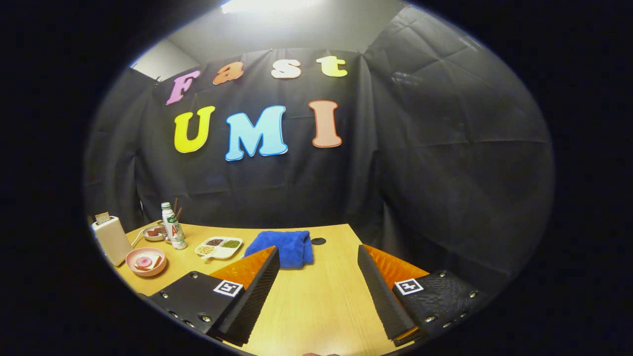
[request] Looking at this photo, what's the depth of the spot at pixel (418,79) in cm? Round it. Tell me briefly.
[reply] Measured from the camera, the spot at pixel (418,79) is 38 centimeters away.
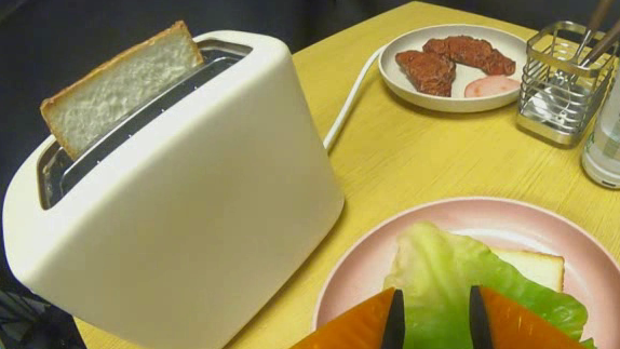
[request] Looking at this photo, what's the depth of the spot at pixel (149,149) in cm? Round it. Tell me briefly.
[reply] Measured from the camera, the spot at pixel (149,149) is 15 centimeters away.
